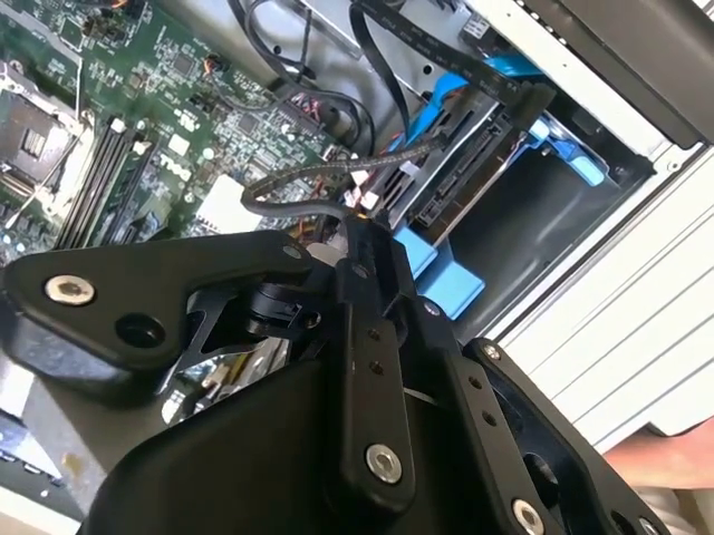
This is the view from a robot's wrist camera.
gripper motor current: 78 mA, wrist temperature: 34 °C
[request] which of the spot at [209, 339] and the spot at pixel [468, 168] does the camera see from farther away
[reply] the spot at pixel [468, 168]
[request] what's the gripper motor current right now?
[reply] 78 mA
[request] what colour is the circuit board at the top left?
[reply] the circuit board is green.
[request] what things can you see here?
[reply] a black gripper, a circuit board, cables, blue clips, an open computer case and a bit of someone's skin
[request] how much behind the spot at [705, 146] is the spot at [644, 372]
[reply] 235 mm
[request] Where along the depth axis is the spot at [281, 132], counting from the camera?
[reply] 331 mm
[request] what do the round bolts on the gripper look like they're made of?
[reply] they look like they're made of shiny metal.
